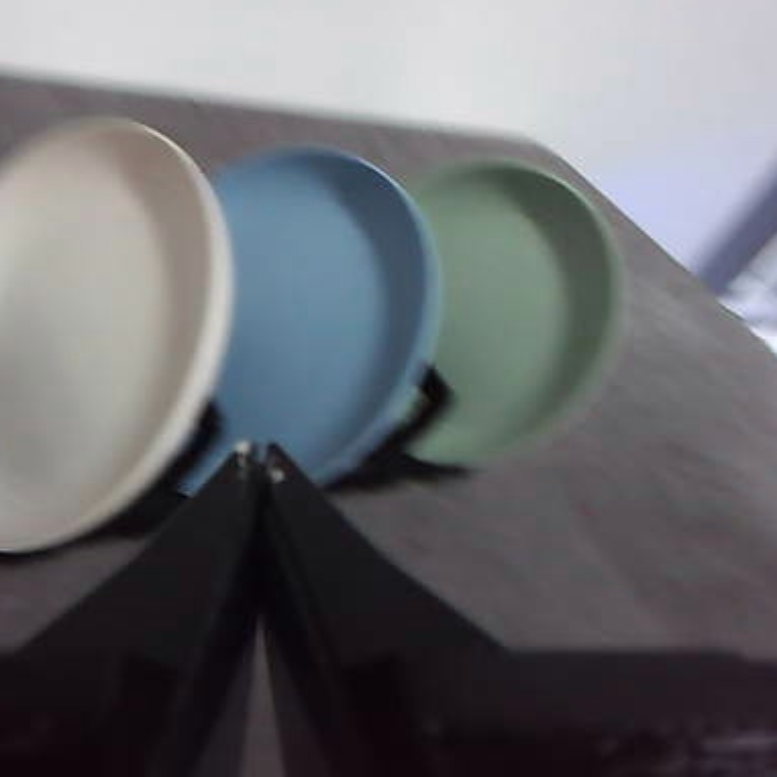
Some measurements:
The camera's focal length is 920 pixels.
How far in front of the end effector tip, along its axis, is the blue plate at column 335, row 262?
Answer:
Close to 37.1 centimetres.
The blue plate: left or right of the hand?
Answer:
That's right.
